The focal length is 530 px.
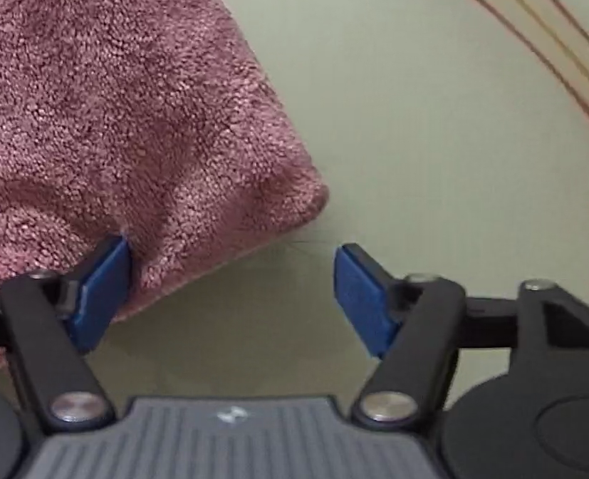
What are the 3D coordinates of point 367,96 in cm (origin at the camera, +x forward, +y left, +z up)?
(18.5, -2.7, 5.1)

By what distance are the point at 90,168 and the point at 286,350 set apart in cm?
8.5

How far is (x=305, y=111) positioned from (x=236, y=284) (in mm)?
64

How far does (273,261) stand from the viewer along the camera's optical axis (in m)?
0.175

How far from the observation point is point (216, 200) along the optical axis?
0.439 ft

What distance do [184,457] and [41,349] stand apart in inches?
1.17

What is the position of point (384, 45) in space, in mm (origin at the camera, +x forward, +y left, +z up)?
(189, -35, 72)

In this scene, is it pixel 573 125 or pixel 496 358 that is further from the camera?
pixel 573 125

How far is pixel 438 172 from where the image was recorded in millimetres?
185

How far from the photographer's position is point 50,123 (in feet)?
0.503

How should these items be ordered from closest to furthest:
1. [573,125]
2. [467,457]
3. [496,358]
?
1. [467,457]
2. [496,358]
3. [573,125]

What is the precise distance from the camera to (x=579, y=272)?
0.187 meters

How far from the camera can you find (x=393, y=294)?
0.099 meters

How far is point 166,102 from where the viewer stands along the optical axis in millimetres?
141

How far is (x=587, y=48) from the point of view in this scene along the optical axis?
0.201 metres

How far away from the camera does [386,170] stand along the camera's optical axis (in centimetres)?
18.3

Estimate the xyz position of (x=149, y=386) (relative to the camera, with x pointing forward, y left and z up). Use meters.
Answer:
(0.166, 0.046, -0.050)

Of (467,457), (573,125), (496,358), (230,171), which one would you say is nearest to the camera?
(467,457)

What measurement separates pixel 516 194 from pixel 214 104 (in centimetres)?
11.9

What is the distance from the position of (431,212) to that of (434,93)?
0.045 meters

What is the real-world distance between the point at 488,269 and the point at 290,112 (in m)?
0.091

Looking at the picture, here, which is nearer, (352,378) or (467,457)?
(467,457)
